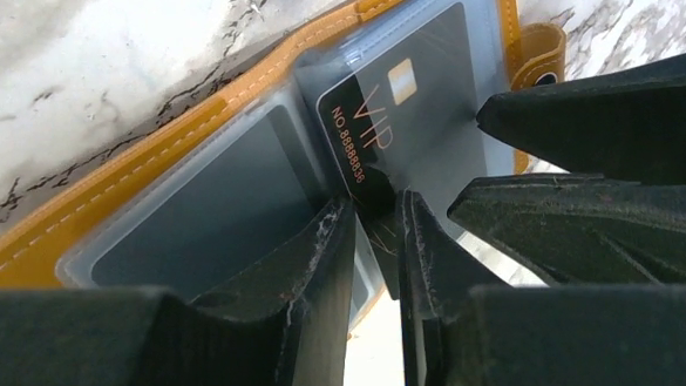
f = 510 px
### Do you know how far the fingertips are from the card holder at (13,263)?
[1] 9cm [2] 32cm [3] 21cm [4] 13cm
[1] 9cm

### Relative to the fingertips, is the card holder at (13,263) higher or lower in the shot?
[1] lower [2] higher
[1] lower

